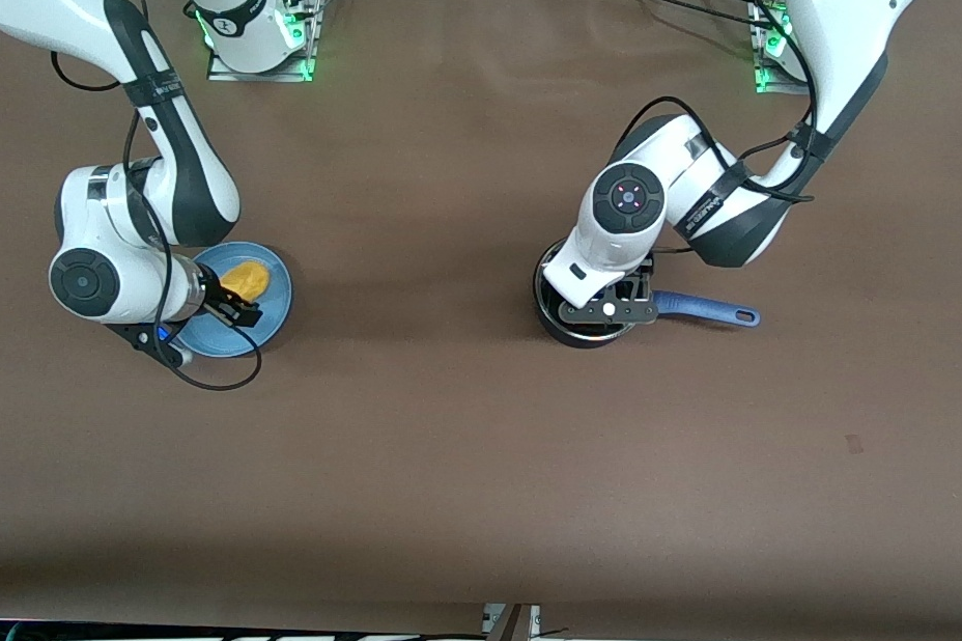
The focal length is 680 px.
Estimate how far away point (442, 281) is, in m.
1.13
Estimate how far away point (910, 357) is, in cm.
108.8
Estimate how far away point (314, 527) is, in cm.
100.2
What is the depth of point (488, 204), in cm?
117.4
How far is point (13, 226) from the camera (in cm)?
116.1
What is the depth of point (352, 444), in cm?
104.2
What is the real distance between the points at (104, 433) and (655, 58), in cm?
113.3
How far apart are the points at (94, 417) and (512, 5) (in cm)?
102.0
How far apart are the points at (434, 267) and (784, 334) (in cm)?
58.6
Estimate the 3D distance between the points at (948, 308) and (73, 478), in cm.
140.7
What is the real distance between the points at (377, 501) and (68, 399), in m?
0.52
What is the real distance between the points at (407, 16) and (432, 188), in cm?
37.6
